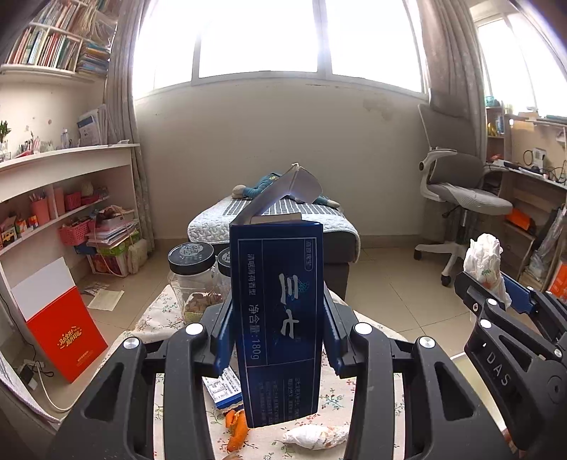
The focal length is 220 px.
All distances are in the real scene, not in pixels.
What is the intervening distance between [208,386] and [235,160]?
1132mm

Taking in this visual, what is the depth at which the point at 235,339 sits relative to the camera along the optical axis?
3.42 inches

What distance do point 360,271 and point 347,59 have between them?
127.7 cm

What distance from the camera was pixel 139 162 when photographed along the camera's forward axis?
43.12 inches

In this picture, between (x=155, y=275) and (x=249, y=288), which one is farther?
(x=155, y=275)

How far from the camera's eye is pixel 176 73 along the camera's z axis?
999 mm

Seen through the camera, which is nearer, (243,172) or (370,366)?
(370,366)

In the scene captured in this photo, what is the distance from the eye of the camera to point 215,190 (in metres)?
1.237

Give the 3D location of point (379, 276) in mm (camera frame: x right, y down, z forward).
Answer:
(519, 221, 1040)

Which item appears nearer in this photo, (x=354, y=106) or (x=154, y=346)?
(x=154, y=346)

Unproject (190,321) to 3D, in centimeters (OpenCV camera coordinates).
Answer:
(-18.6, 18.3, 40.6)

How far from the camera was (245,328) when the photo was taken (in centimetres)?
8.8

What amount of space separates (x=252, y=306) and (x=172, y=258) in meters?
0.333

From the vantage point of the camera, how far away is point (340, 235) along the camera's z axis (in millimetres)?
652

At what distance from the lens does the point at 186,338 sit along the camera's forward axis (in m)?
0.069

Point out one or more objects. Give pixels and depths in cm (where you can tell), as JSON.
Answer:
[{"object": "tall dark blue carton", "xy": [280, 311], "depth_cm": 9.0}, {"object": "floral-cloth table", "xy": [340, 396], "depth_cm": 26.3}, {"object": "white crumpled wrapper", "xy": [315, 437]}, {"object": "small blue-white packet", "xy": [225, 387], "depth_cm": 26.7}]

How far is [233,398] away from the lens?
0.821ft
